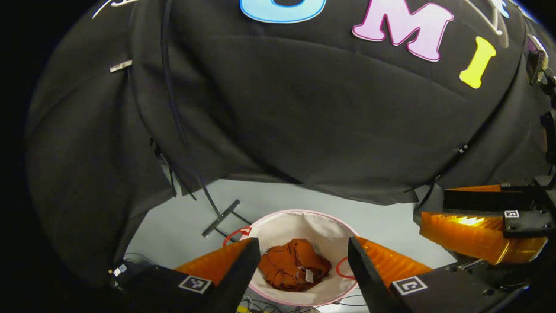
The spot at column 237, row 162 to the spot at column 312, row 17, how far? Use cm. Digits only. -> 82.2
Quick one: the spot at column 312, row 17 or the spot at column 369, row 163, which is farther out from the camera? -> spot at column 369, row 163
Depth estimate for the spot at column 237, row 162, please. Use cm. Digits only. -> 98.8
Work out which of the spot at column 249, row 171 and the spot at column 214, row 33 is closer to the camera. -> spot at column 214, row 33
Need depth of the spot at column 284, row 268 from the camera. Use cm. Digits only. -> 55.5
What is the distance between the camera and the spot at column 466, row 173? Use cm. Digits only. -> 59.2
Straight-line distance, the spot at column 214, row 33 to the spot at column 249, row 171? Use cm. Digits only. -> 82.7
